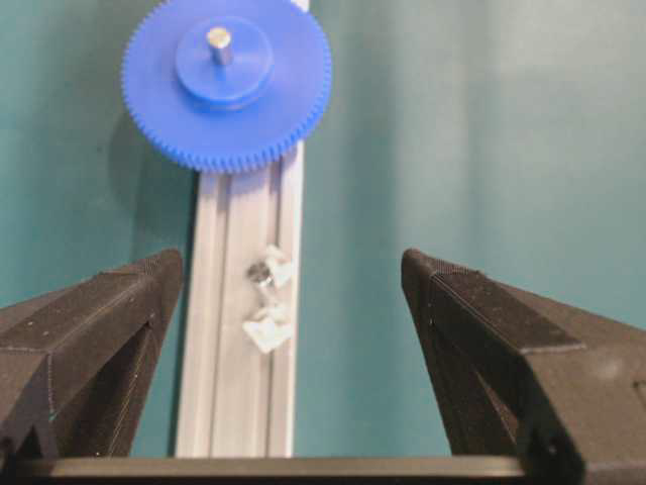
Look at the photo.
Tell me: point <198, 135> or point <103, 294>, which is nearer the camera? Point <103, 294>
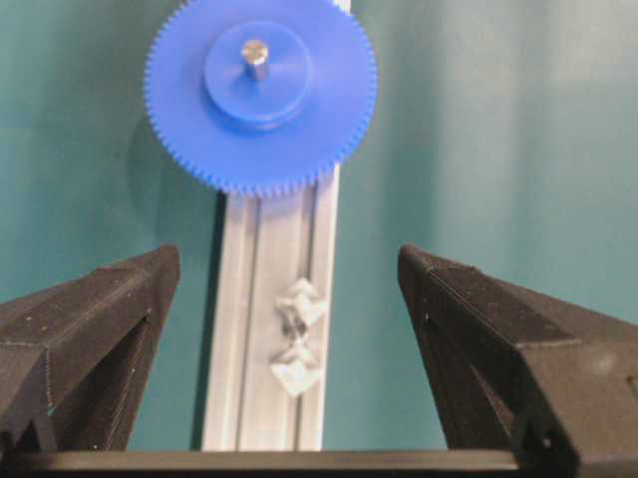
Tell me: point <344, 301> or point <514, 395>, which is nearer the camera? Point <514, 395>
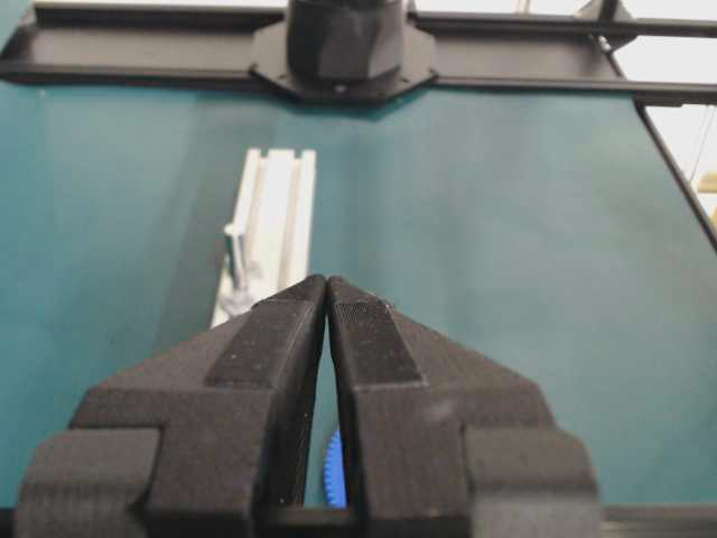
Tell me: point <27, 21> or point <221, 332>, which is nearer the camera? Point <221, 332>
